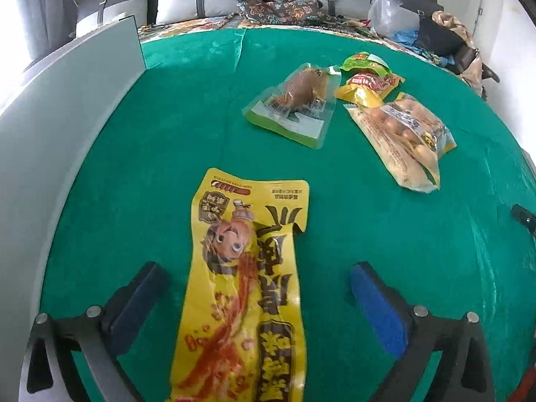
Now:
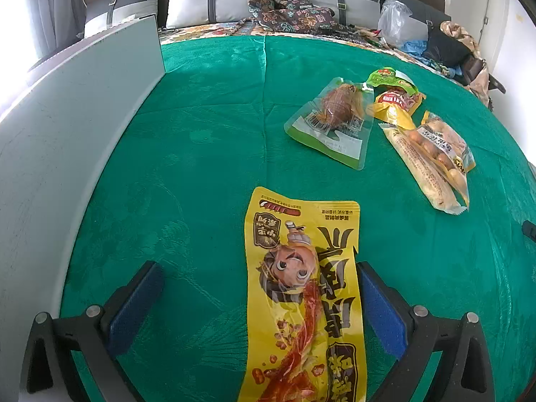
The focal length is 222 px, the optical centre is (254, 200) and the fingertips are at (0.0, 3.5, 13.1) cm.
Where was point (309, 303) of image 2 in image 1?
[243, 276]
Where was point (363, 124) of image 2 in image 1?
[325, 106]
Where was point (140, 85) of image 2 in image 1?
[120, 81]
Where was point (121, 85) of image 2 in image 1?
[102, 82]
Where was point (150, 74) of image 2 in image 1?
[130, 70]
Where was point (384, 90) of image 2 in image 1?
[355, 73]
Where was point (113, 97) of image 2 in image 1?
[94, 92]
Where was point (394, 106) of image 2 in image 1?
[362, 88]
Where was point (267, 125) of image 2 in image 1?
[229, 111]
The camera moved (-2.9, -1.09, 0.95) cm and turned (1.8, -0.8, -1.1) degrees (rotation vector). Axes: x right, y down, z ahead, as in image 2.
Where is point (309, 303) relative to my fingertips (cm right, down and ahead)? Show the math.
In image 1: (243, 276)
Lens distortion: too large to triangulate
Estimated depth ≈ 9.2 cm
Right of the camera ≈ 2.5 cm
Down from the camera ≈ 4.7 cm
Offset = (right, down, depth) − fingertips = (2.5, 4.7, 9.2) − (0.0, 3.5, 13.1) = (2.5, 1.2, -3.9) cm
If I closed now, would that point be between the fingertips? maybe
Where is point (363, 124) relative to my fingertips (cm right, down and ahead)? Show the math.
In image 1: (325, 106)
Lens distortion: too large to triangulate
Estimated depth ≈ 17.7 cm
Right of the camera ≈ 9.9 cm
Down from the camera ≈ -6.9 cm
Offset = (right, down, depth) − fingertips = (9.9, -6.9, 17.7) − (0.0, 3.5, 13.1) = (9.9, -10.4, 4.6) cm
If I closed now, would that point be between the fingertips? no
